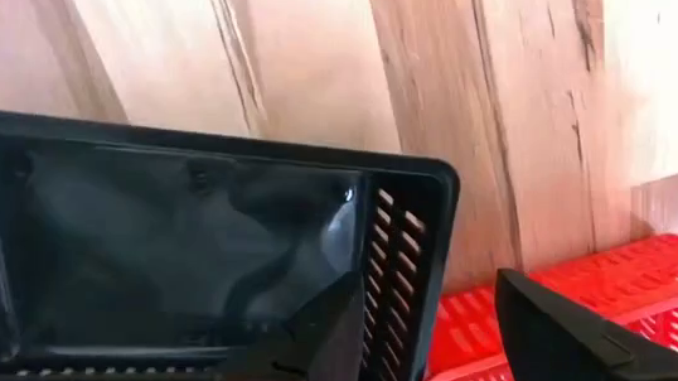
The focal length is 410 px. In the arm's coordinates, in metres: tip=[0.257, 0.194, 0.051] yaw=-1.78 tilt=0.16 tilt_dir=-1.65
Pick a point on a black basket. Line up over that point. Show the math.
Black basket: at (173, 252)
Spot straight below the gripper: (398, 214)
Error right in the picture ≈ -0.087 m
Error up in the picture ≈ -0.010 m
Picture right, in the arm's axes = (cos(yaw), sin(yaw)) = (cos(-1.78), sin(-1.78)) = (-0.208, -0.978)
Picture up, in the arm's axes = (-sin(yaw), cos(yaw)) = (0.978, -0.208)
Move = error right × picture right + error up × picture up = -0.087 × (-0.208, -0.978) + (-0.010) × (0.978, -0.208) = (0.008, 0.087) m
Target = tip + move = (0.257, 0.194) + (0.008, 0.087) = (0.265, 0.281) m
Length of the move = √(0.008² + 0.087²) = 0.087 m
Lined up before moving (within 0.02 m)? 0.087 ≥ 0.02, so no
